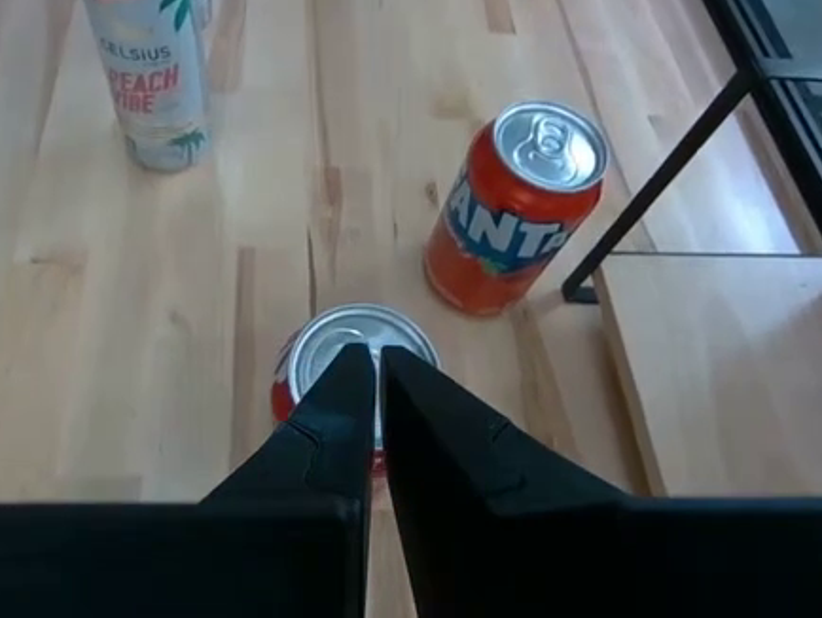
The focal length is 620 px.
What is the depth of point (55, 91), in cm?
42.7
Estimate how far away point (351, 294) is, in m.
0.370
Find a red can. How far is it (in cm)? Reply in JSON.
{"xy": [525, 194], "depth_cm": 27.2}
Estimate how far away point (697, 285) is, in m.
0.343
